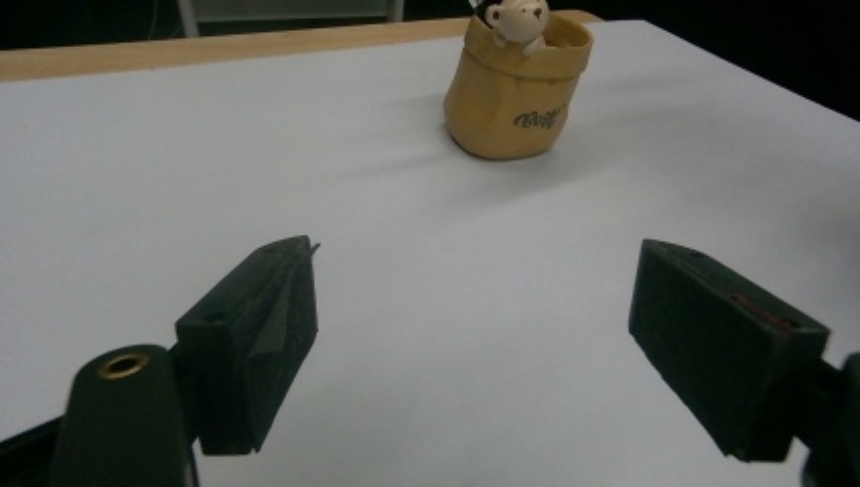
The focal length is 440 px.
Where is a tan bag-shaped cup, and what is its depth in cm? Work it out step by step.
Position in the image: (510, 96)
Endpoints: (459, 67), (568, 101)
Span in pixels = √((568 - 459)² + (101 - 67)²) = 114 px
True span ≈ 7.2 cm
Distance = focal length × true span / span in pixels = 440 × 7.2 / 114 = 27.8 cm
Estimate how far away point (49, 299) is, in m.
0.18
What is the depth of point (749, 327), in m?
0.06
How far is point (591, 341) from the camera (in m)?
0.20
